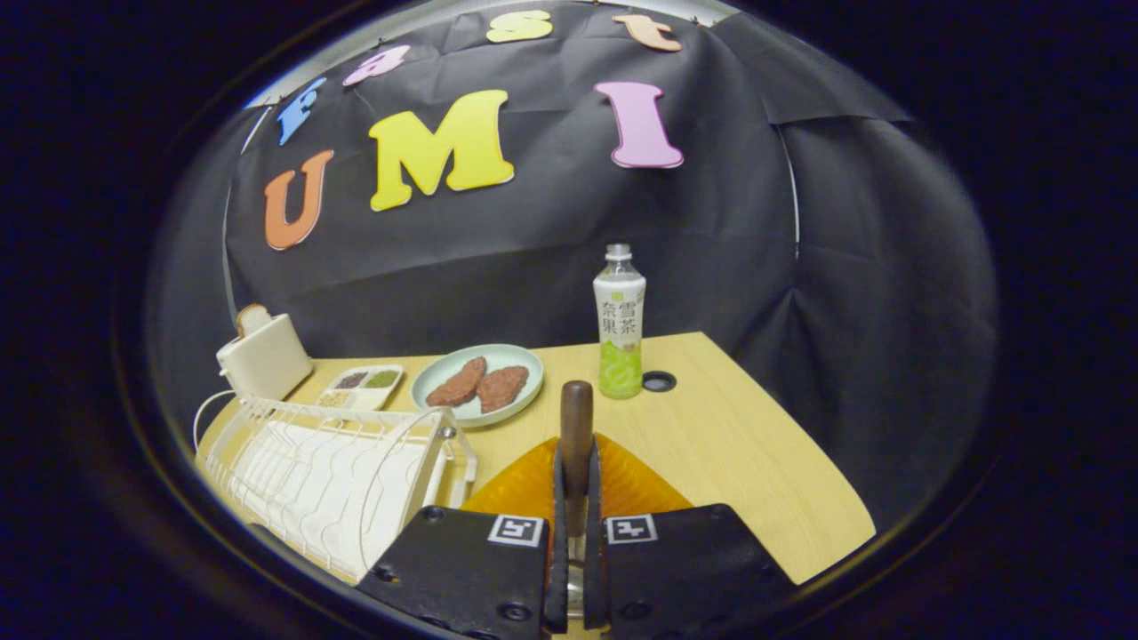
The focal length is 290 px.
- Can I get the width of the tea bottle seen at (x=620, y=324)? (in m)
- Around 0.048 m
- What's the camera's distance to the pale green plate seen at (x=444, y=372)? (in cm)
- Around 43.6 cm
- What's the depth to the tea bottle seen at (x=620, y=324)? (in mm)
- Around 310 mm
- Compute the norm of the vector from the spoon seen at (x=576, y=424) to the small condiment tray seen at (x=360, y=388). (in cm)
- Around 47.1 cm
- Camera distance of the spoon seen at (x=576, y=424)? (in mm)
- Around 119 mm
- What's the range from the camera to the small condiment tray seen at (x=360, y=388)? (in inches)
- Around 15.2 in
